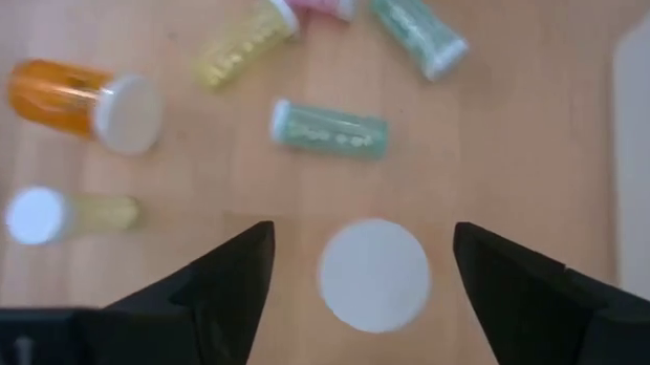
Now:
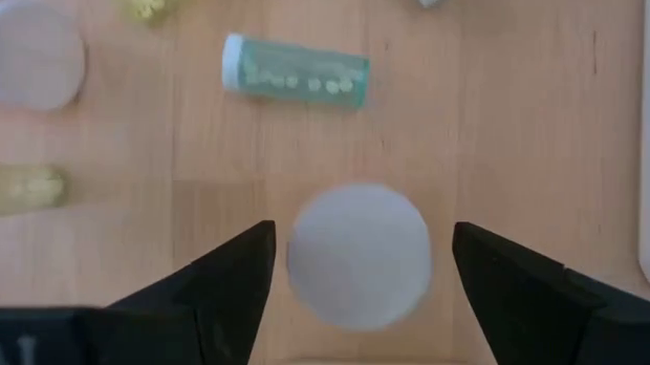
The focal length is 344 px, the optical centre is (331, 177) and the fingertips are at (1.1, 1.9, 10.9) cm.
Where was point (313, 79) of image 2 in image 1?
[342, 134]
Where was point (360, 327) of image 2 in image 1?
[370, 331]
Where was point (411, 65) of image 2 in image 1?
[420, 126]
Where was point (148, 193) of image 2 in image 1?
[204, 222]
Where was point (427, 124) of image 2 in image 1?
[431, 173]
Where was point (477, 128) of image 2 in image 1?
[471, 176]
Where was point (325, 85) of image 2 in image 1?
[351, 140]
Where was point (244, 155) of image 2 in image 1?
[284, 195]
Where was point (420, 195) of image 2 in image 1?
[423, 231]
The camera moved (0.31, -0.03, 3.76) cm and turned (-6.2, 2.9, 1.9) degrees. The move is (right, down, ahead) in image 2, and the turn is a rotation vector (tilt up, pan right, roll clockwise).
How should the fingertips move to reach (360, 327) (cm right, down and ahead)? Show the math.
In image 1: (370, 331)
Lens distortion: small
Without the rotation = (370, 331) rotated by (6.2, -2.9, -1.9) degrees = (355, 287)
Shift in y = 287 - 327 = -40 px
Pixels from centre = 287 - 177 = 110 px
Depth = (focal length * move down - pixels from centre * move ahead) / shift = (344 * (-0.03) - 110 * 3.76) / (-40) = (-10.32 - 413.6) / (-40) = -423.92 / (-40) = 10.6 cm
Right of the camera = (x - centre x) * depth / focal length = (360 - 331) * 10.6 / 344 = 0.9 cm
Down from the camera = (y - centre y) * depth / focal length = (327 - 177) * 10.6 / 344 = 4.6 cm
From the fingertips = (right, down, depth) - fingertips = (0.9, 4.6, 10.6) - (1.1, 1.9, 10.9) = (-0.2, 2.7, -0.3) cm
Between the fingers? no
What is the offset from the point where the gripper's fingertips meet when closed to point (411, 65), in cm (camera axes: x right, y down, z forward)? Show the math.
In image 1: (420, 126)
Lens distortion: small
Without the rotation = (420, 126) rotated by (6.2, -2.9, -1.9) degrees = (401, 85)
Shift in y = 85 - 65 = 20 px
Pixels from centre = 85 - 177 = -92 px
Depth = (focal length * move down - pixels from centre * move ahead) / shift = (344 * (-0.03) - (-92) * 3.76) / 20 = (-10.32 - (-345.92)) / 20 = 335.6 / 20 = 16.8 cm
Right of the camera = (x - centre x) * depth / focal length = (411 - 331) * 16.8 / 344 = 3.9 cm
Down from the camera = (y - centre y) * depth / focal length = (65 - 177) * 16.8 / 344 = -5.5 cm
From the fingertips = (right, down, depth) - fingertips = (3.9, -5.5, 16.8) - (1.1, 1.9, 10.9) = (2.8, -7.4, 5.9) cm
Between the fingers? no
